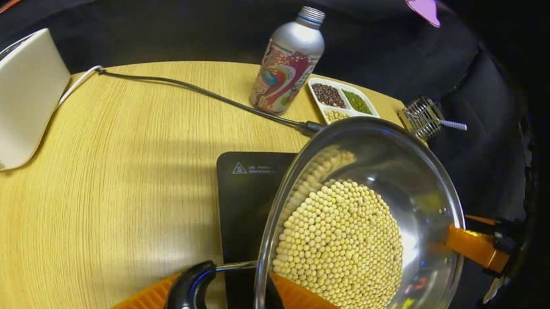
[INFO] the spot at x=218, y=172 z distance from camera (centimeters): 20.1
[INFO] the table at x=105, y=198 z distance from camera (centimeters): 16.0
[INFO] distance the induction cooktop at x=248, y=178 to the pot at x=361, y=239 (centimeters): 13.7
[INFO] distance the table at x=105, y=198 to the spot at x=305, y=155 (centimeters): 19.6
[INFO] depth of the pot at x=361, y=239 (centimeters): 18.8
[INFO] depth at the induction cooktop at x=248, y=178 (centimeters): 20.8
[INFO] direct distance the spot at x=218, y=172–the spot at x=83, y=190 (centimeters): 15.4
